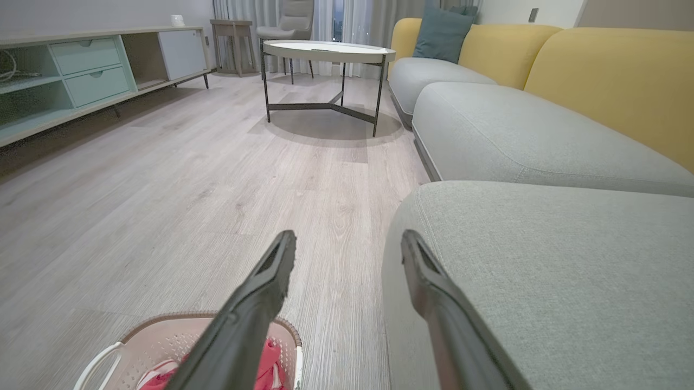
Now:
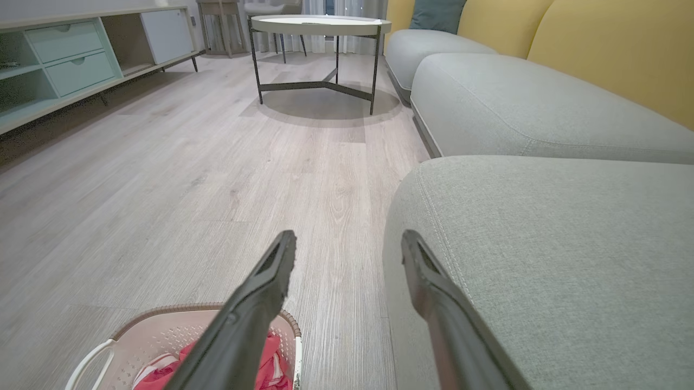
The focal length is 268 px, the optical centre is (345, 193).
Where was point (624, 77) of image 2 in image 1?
[615, 111]
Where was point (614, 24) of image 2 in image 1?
[605, 61]
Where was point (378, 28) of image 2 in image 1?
[383, 56]
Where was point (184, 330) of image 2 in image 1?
[188, 337]
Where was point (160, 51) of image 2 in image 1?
[173, 67]
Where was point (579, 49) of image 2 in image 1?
[573, 83]
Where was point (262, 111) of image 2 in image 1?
[269, 129]
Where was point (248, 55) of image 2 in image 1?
[257, 75]
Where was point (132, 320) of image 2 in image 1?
[141, 324]
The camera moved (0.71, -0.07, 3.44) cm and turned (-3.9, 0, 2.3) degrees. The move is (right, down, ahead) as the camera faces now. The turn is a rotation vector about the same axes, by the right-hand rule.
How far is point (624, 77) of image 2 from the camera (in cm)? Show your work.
Same point in image 1: (615, 111)
Lens distortion: too large to triangulate
Depth ~ 91.8 cm
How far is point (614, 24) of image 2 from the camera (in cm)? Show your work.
Same point in image 1: (605, 61)
Lens distortion: too large to triangulate
Depth ~ 96.3 cm
